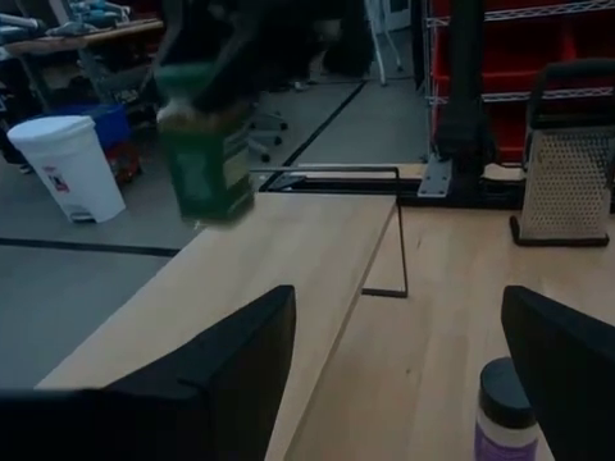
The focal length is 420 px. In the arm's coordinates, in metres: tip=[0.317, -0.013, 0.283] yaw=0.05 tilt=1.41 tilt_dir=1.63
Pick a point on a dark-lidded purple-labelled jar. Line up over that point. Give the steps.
Dark-lidded purple-labelled jar: pixel (508, 433)
Spot straight below the gripper: below the picture
Error right in the picture: about 0.075 m
Error up in the picture: about 0.097 m
Picture right, in the arm's axes = (cos(yaw), sin(yaw)) = (cos(0.05), sin(0.05)) = (0.999, 0.050)
Picture up, in the arm's axes = (-sin(yaw), cos(yaw)) = (-0.050, 0.999)
Move = error right * picture right + error up * picture up = 0.075 * (0.999, 0.050) + 0.097 * (-0.050, 0.999) = (0.070, 0.101) m
Target = tip + move = (0.317, -0.013) + (0.070, 0.101) = (0.387, 0.088) m
Length of the move = sqrt(0.070^2 + 0.101^2) = 0.123 m
Already lined up (within 0.02 m)? 0.123 >= 0.02, so no
